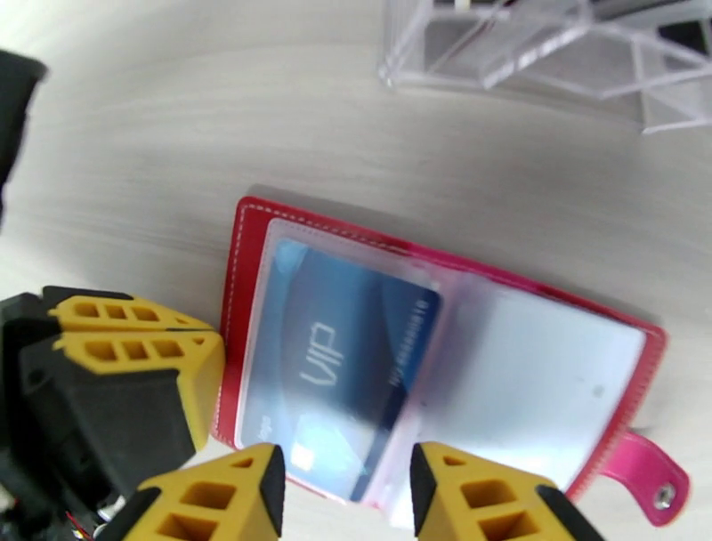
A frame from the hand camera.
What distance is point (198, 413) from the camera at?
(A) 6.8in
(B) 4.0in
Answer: (B) 4.0in
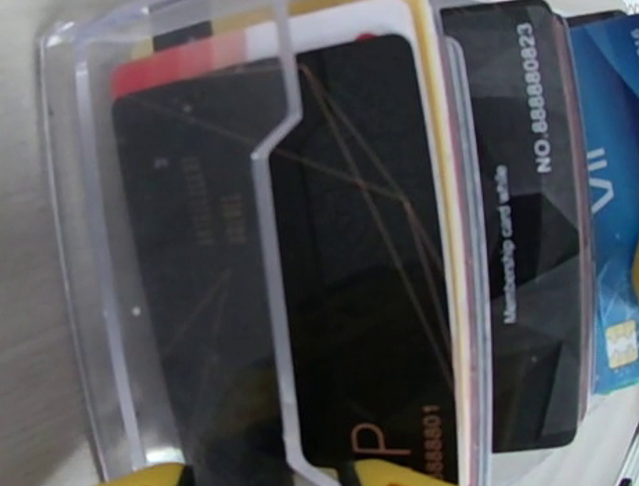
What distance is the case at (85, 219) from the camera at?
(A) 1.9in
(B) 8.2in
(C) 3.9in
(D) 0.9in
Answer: (C) 3.9in
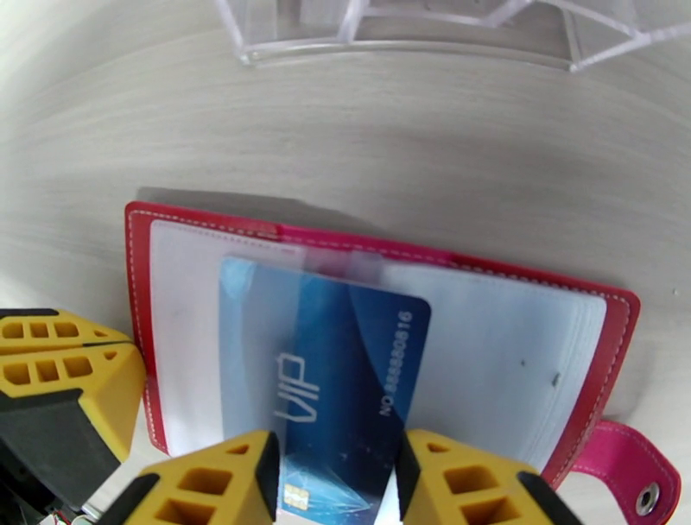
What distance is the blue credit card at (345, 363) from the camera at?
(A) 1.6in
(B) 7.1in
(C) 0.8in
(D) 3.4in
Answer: (D) 3.4in
